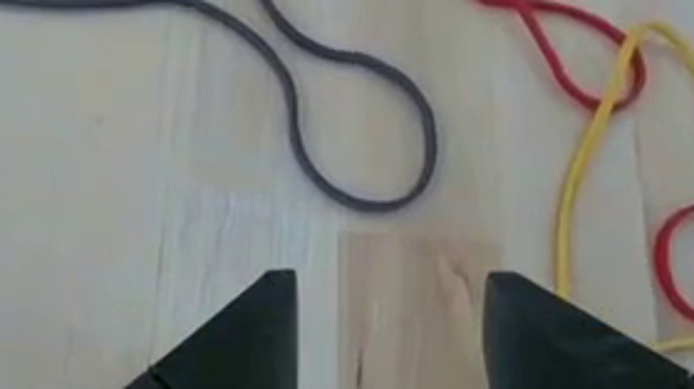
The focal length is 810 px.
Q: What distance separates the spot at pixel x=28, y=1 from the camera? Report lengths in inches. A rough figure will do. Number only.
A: 7
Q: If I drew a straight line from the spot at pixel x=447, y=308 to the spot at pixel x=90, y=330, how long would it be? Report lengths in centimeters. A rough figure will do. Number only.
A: 8
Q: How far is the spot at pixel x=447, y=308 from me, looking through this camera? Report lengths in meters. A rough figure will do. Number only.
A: 0.20
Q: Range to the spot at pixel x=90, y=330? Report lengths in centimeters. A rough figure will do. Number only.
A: 17
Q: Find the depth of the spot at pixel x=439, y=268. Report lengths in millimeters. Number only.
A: 198
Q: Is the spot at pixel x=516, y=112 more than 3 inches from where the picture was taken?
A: Yep.
